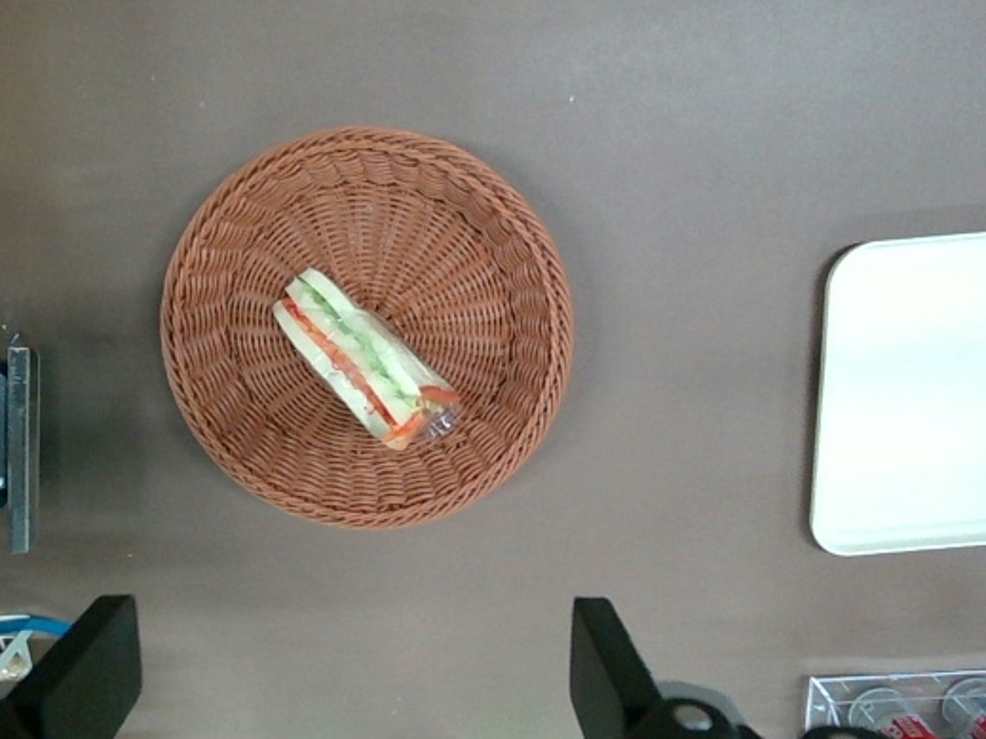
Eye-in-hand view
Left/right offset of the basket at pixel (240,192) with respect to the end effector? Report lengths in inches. Left 4.1 inches.
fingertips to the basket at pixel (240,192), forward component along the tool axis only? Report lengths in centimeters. 36.1 centimeters.
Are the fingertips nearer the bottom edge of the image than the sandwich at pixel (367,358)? Yes.
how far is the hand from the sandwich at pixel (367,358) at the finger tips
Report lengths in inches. 13.0 inches.
